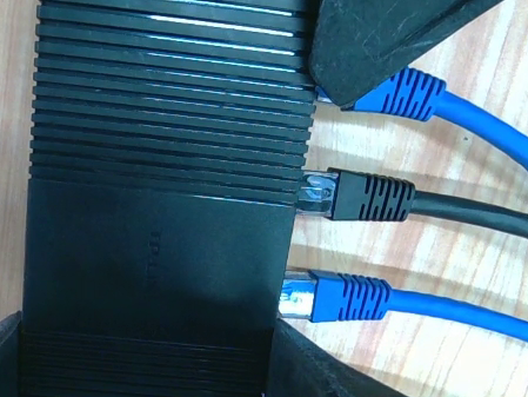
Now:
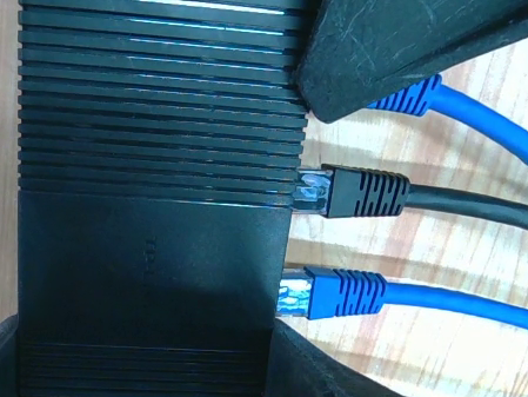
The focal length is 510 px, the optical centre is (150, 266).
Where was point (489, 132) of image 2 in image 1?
[493, 139]
